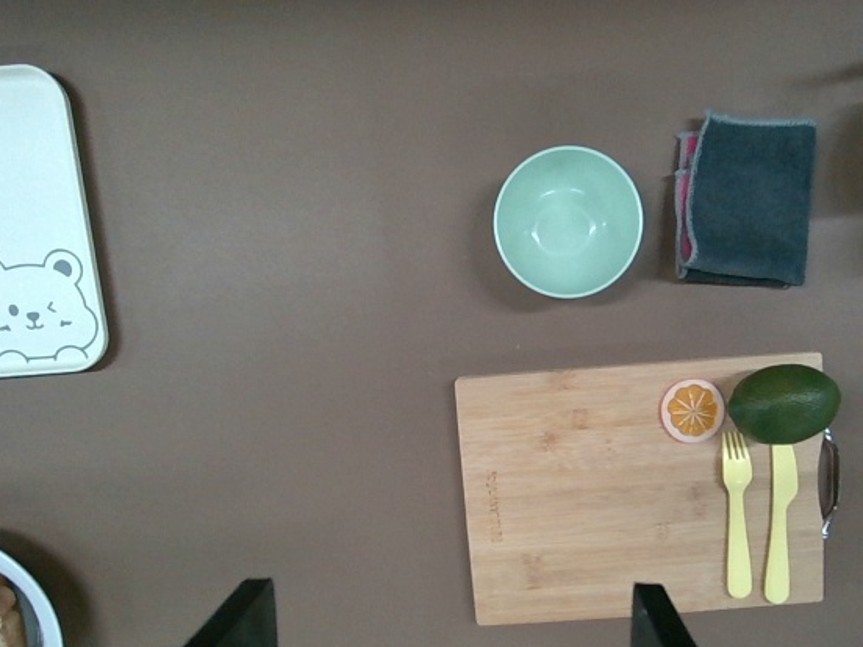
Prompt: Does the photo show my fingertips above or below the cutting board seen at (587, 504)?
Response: below

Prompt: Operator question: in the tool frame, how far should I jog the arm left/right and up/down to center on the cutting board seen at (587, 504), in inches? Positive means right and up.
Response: 4, -4

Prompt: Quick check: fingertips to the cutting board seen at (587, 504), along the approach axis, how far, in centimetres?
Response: 38

